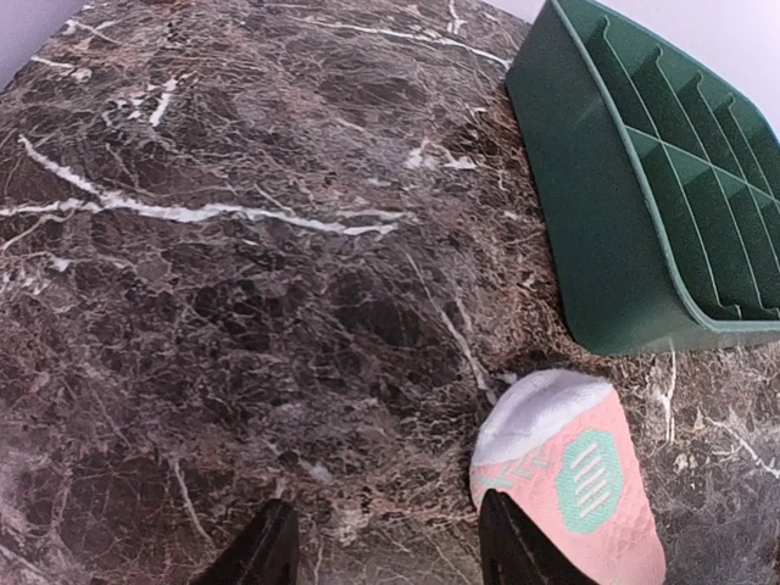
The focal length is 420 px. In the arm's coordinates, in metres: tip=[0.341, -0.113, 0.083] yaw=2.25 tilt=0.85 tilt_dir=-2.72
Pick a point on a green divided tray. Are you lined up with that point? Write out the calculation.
Green divided tray: pixel (609, 218)
Where the gripper would land if lowered straight down: (336, 491)
Error right in the picture ≈ 0.112 m
Error up in the picture ≈ 0.109 m
Picture right, in the arm's axes = (cos(yaw), sin(yaw)) = (cos(2.25), sin(2.25)) = (-0.628, 0.778)
Picture up, in the arm's axes = (-sin(yaw), cos(yaw)) = (-0.778, -0.628)
Move = error right × picture right + error up × picture up = 0.112 × (-0.628, 0.778) + 0.109 × (-0.778, -0.628) = (-0.155, 0.019) m
Target = tip + move = (0.341, -0.113) + (-0.155, 0.019) = (0.186, -0.094) m
Distance to move = √((-0.155)² + 0.019²) = 0.156 m
Lined up (within 0.02 m)? 0.156 ≥ 0.02, so no
